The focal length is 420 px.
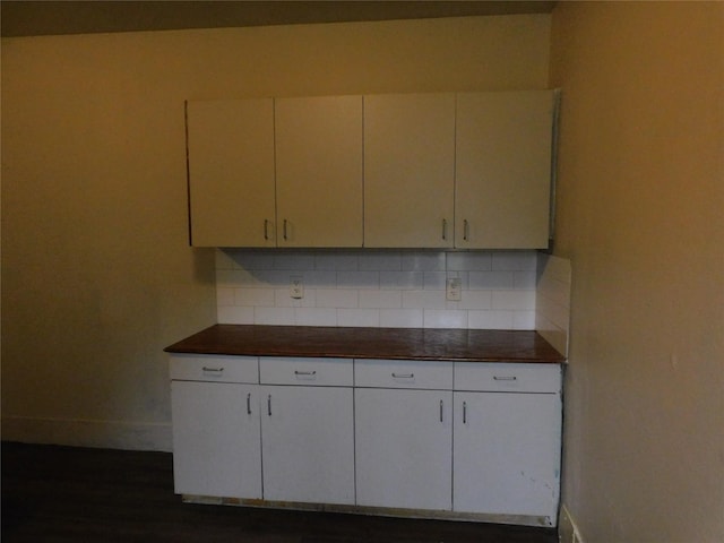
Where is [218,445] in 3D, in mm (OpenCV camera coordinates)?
(-742, 900, 2168)

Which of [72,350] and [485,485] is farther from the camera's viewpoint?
[72,350]

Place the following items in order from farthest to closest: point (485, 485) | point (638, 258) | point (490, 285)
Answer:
point (490, 285)
point (485, 485)
point (638, 258)

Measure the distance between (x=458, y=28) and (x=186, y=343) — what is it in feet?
7.59

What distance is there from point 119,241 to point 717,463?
3016 millimetres

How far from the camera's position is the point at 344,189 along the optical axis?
7.23 feet

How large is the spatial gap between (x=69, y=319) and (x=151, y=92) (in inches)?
62.3

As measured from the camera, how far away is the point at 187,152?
2289 mm

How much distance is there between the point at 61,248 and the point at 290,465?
2.06 m

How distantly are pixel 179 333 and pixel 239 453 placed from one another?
964 millimetres

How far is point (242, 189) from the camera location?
227 cm

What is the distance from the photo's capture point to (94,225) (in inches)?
106

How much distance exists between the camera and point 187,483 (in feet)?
7.26

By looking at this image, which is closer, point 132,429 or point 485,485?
point 485,485

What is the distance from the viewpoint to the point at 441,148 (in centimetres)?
213

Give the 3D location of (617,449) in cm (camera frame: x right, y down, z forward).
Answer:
(89, 62, 145)

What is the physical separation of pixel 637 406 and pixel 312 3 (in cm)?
236

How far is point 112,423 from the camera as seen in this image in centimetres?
281

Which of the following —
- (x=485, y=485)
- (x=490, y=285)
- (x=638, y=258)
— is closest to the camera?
(x=638, y=258)

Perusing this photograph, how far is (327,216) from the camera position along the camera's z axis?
2227mm

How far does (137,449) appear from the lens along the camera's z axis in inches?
110

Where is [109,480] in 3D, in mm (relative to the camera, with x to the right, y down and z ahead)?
(-1502, 1240, 2484)

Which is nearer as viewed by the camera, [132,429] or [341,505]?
[341,505]
